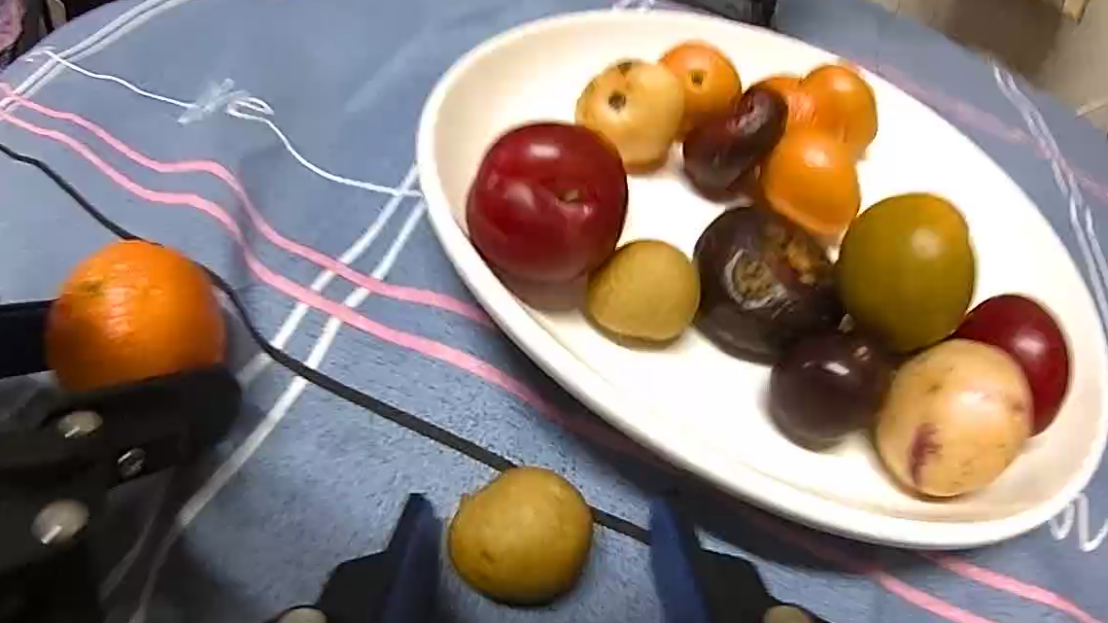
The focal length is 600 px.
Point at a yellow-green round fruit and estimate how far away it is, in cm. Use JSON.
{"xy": [518, 540], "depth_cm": 10.6}
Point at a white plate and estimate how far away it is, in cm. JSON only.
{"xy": [691, 400], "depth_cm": 14.4}
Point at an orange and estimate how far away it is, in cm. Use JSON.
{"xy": [135, 313], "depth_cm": 10.3}
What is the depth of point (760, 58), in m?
0.247
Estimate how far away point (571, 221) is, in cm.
12.8
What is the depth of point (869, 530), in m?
0.096
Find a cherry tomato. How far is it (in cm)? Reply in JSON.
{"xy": [551, 190], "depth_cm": 12.7}
